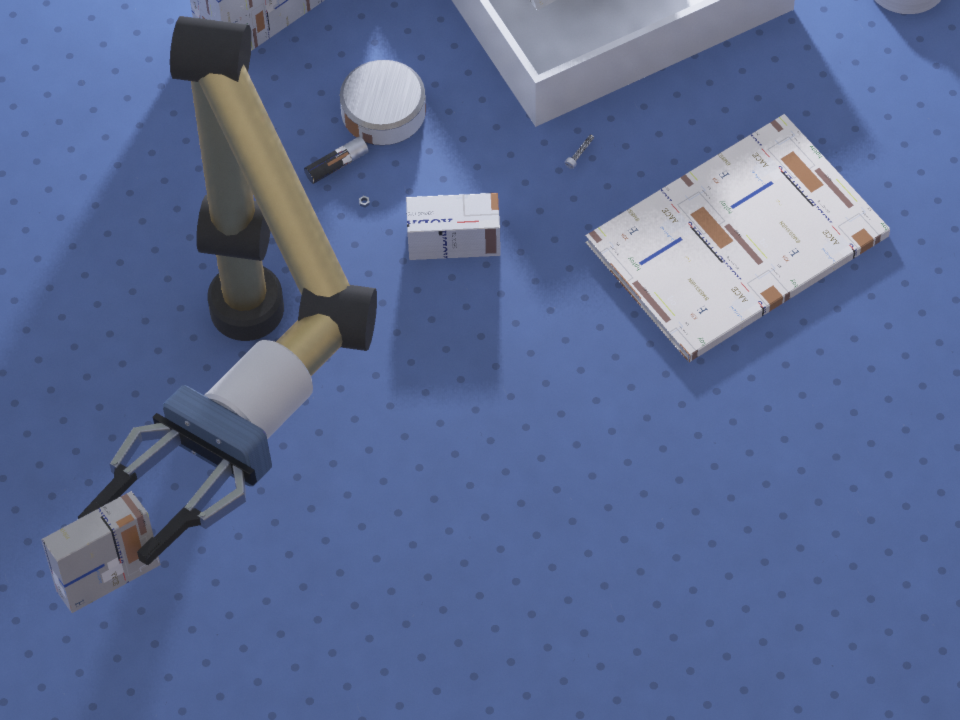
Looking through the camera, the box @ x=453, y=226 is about three hundred four centimetres away.
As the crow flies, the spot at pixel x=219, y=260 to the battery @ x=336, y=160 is twenty-two centimetres.
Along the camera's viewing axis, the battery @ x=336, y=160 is three hundred twelve centimetres out.
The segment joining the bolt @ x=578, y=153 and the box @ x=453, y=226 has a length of seventeen centimetres.
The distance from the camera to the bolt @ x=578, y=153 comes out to three hundred thirteen centimetres.
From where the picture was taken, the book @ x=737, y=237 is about three hundred seven centimetres away.
